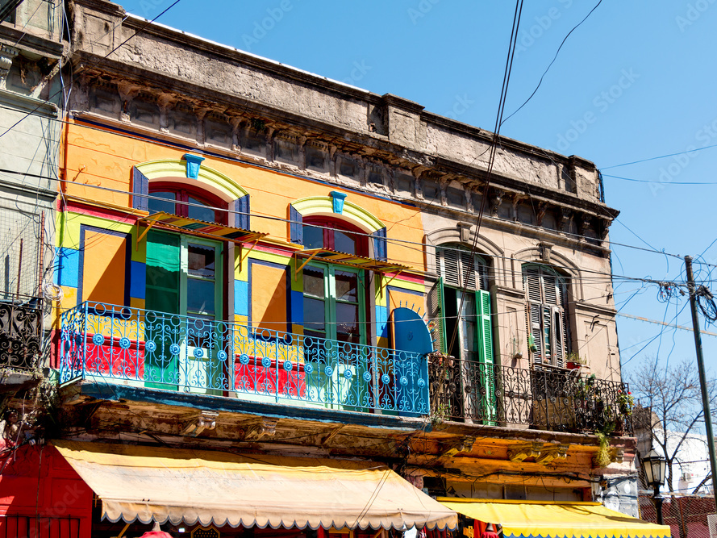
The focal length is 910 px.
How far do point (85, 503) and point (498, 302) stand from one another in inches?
271

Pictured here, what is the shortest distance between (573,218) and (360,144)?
14.4ft

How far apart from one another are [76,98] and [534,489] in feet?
27.5

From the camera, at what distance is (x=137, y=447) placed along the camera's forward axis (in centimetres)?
1000

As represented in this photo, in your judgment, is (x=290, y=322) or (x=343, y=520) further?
(x=290, y=322)

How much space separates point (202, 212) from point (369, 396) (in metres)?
3.20

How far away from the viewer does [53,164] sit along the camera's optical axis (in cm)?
1025

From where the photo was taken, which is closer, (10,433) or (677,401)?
(10,433)

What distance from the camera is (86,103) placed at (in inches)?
424

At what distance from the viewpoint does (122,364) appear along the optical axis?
32.1 feet

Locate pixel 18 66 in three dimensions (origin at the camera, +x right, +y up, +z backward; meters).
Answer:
(-3.82, 2.27, -10.24)

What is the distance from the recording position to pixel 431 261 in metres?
13.4

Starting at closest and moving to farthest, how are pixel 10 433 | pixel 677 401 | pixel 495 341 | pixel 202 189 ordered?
pixel 10 433 < pixel 202 189 < pixel 495 341 < pixel 677 401

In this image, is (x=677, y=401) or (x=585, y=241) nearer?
(x=585, y=241)

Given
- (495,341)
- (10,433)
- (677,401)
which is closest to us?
(10,433)

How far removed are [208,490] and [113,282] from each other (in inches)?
105

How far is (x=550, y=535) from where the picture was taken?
1166cm

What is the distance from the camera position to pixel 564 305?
14775mm

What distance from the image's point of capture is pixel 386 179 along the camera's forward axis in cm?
1335

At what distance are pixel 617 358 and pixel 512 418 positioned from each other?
296cm

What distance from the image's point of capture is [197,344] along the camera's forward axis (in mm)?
10879

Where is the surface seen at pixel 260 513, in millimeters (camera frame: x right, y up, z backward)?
(-999, -2503, -9312)

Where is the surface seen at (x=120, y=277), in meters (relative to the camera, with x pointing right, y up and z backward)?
(-2.74, -0.10, -10.51)
